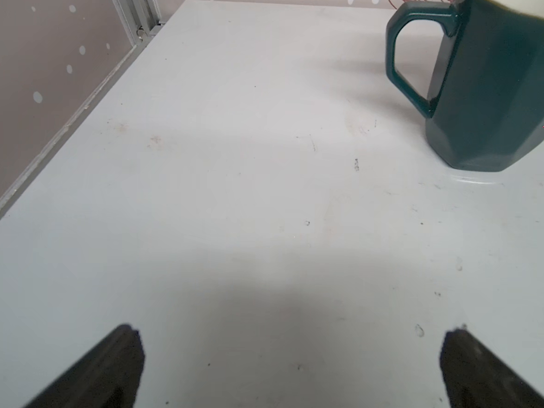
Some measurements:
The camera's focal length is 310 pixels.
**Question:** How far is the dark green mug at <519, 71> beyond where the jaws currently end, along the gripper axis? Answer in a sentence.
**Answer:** Looking down the gripper's axis, the fingertips are behind the dark green mug at <519, 71> by 0.101 m.

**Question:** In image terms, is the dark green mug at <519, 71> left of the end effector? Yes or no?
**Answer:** No.

